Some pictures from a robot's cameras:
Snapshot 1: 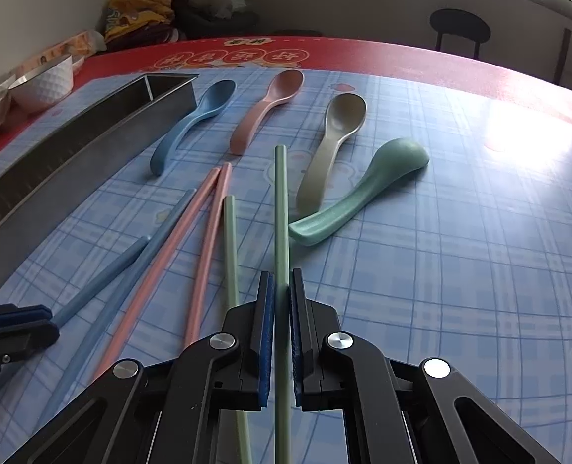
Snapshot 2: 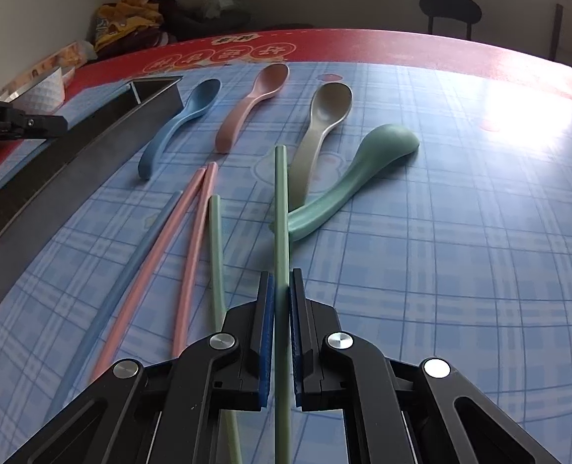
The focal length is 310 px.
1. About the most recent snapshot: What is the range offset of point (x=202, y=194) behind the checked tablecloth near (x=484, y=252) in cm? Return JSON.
{"answer_cm": 5.2}
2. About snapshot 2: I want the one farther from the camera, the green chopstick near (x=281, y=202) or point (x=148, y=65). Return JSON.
{"answer": "point (x=148, y=65)"}
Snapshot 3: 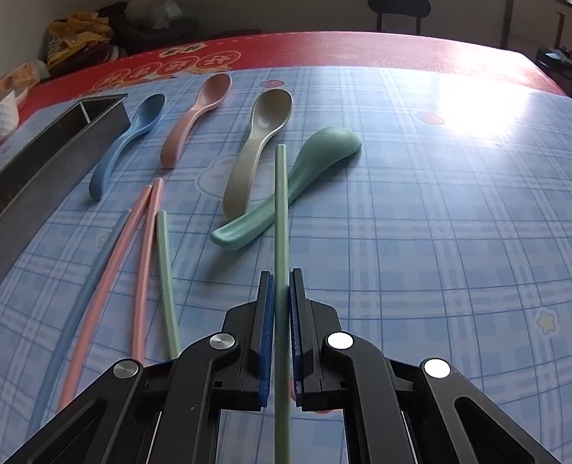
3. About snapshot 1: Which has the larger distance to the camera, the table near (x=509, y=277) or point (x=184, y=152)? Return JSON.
{"answer": "point (x=184, y=152)"}
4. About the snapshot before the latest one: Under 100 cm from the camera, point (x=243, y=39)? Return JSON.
{"answer": true}
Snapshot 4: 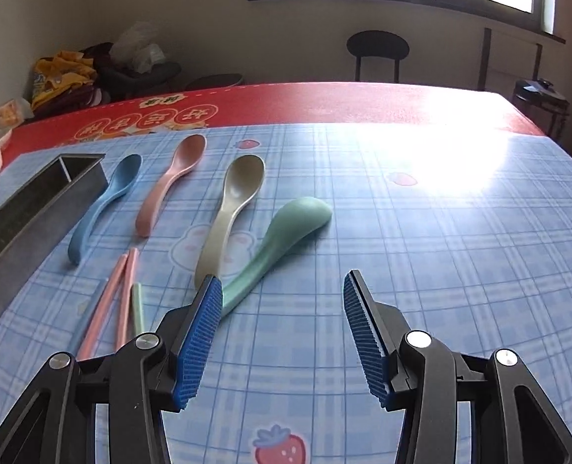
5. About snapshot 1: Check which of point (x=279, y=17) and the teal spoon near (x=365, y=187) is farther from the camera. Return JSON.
{"answer": "point (x=279, y=17)"}
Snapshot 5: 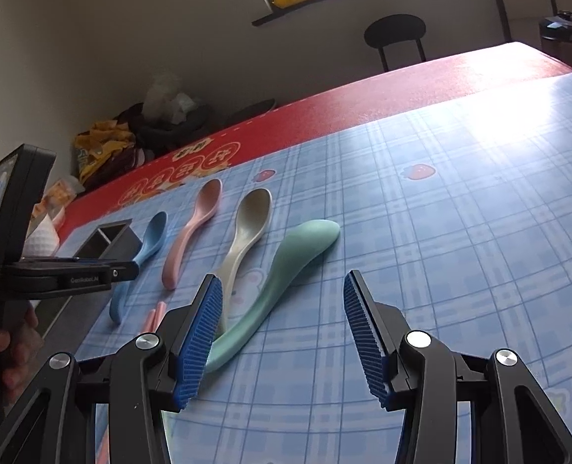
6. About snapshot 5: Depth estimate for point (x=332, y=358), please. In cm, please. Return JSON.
{"answer_cm": 15.8}
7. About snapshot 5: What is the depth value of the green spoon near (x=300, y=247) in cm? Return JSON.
{"answer_cm": 21.3}
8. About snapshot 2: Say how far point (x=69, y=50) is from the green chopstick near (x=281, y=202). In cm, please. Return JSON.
{"answer_cm": 92.9}
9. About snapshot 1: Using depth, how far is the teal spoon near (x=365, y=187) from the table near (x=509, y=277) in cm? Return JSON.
{"answer_cm": 11.2}
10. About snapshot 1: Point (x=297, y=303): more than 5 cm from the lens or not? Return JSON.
{"answer": true}
